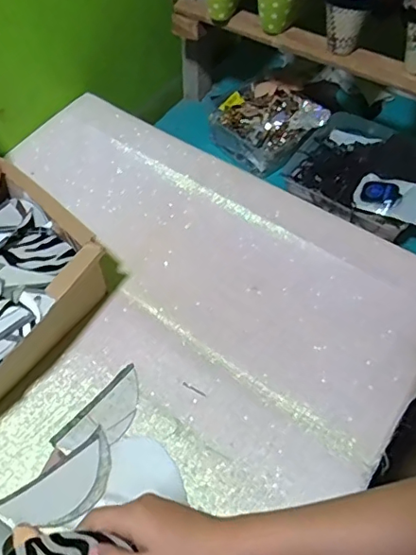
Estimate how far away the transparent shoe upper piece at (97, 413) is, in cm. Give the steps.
Opposite edges: (53, 449), (135, 370)
Actual size ≈ 11.8 cm
Size in pixels = sqrt((135 - 53)^2 + (449 - 370)^2) = 114 px
Focal length ≈ 530 px
Distance from the camera = focal length * actual size / size in pixels = 530 * 11.8 / 114 = 54.9 cm
